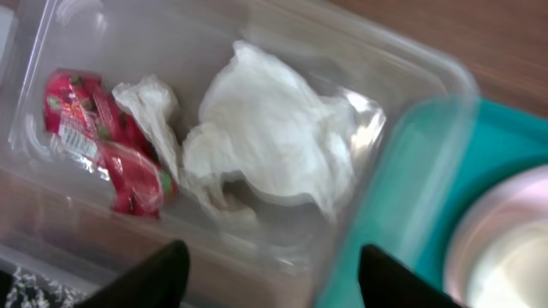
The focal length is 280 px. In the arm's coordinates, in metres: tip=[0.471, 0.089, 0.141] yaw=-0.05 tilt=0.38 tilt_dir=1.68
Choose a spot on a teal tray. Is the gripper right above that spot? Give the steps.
Teal tray: at (507, 150)
Where the gripper would land: (282, 187)
Offset right in the image ≈ 0.180 m
Offset up in the image ≈ 0.030 m
Image right, in the arm's axes = (cos(yaw), sin(yaw)) = (cos(-0.05), sin(-0.05)) = (0.999, -0.050)
Image up, in the arm's axes = (-sin(yaw), cos(yaw)) = (0.050, 0.999)
Move = offset right · image right + offset up · image up = 0.180 · (0.999, -0.050) + 0.030 · (0.050, 0.999) = (0.181, 0.021) m
Target = tip + move = (0.471, 0.089) + (0.181, 0.021) = (0.652, 0.110) m
Length of the move = √(0.181² + 0.021²) = 0.182 m
Lined up (within 0.02 m)? 0.182 ≥ 0.02, so no
